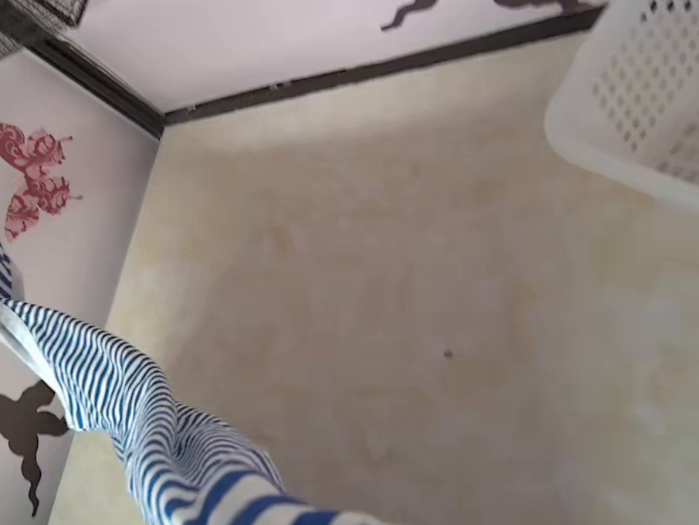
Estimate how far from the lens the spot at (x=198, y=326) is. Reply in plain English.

I'd say 66.4 centimeters.

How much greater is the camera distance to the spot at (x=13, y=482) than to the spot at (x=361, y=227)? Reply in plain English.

11.5 centimeters behind.

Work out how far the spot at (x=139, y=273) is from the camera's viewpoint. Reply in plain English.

Depth: 76.2 centimeters.

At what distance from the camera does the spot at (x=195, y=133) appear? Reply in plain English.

Looks like 80.3 centimeters.

